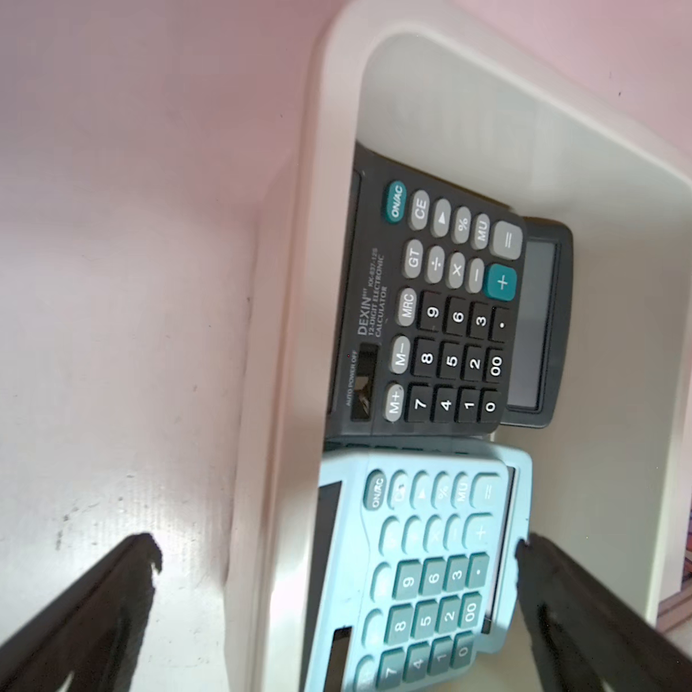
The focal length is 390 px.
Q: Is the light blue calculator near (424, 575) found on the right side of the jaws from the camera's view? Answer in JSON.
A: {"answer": true}
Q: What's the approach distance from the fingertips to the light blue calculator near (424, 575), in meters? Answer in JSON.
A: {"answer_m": 0.065}
